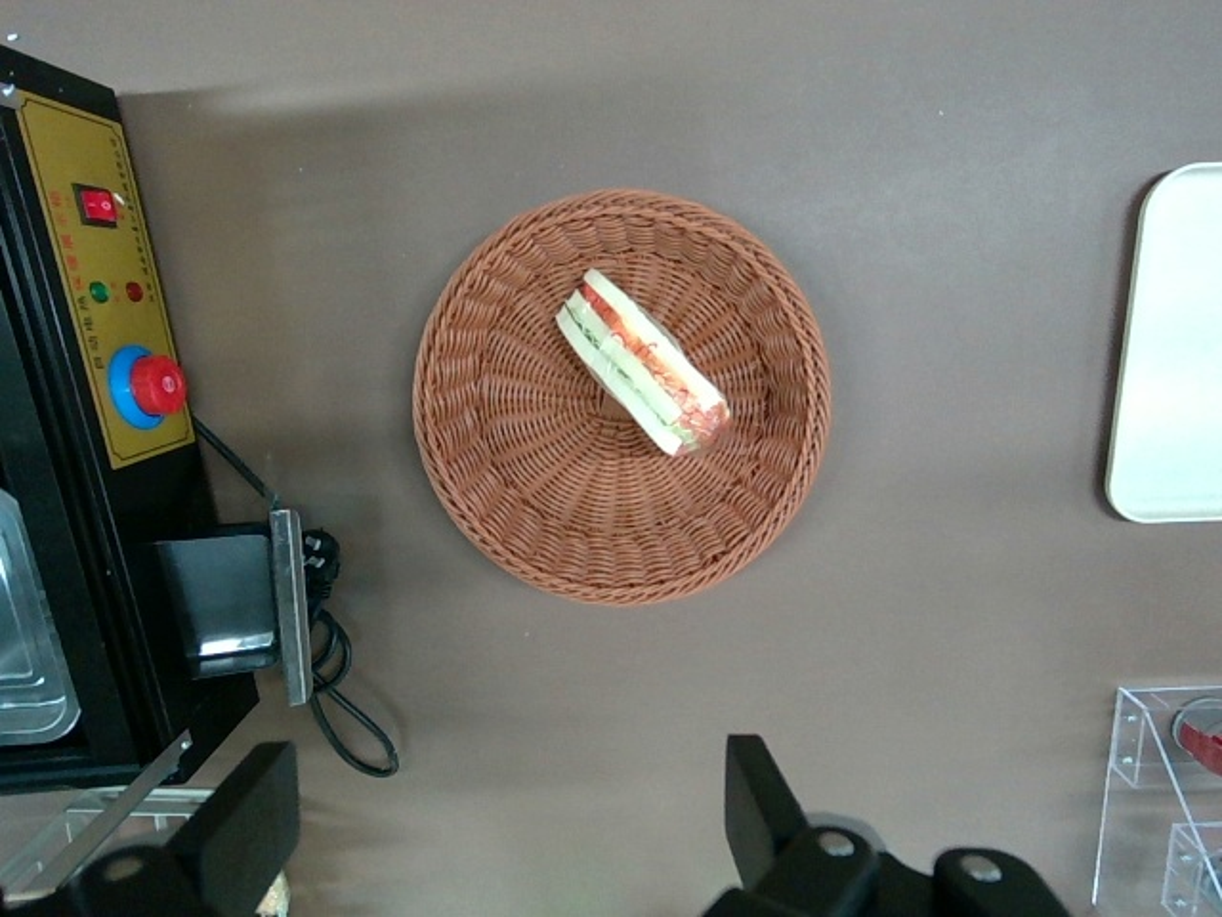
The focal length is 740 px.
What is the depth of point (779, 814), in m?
0.121
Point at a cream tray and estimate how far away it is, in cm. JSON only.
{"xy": [1169, 344], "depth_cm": 55.1}
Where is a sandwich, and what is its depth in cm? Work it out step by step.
Location: (644, 362)
Opposite edges: (610, 392), (671, 337)
Span in pixels = sqrt((671 - 610)^2 + (392 - 337)^2) = 82 px
True span: about 5.2 cm
Depth = focal length * true span / span in pixels = 740 * 5.2 / 82 = 46.9 cm
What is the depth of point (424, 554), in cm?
60.4
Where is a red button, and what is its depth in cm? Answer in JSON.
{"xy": [159, 386], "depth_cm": 50.9}
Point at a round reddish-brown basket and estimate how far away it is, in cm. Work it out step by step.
Location: (499, 461)
Opposite edges: (413, 397), (831, 397)
Span in pixels = 831 - 413 = 418 px
True span: about 29.1 cm
Depth = focal length * true span / span in pixels = 740 * 29.1 / 418 = 51.5 cm
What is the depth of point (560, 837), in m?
0.666
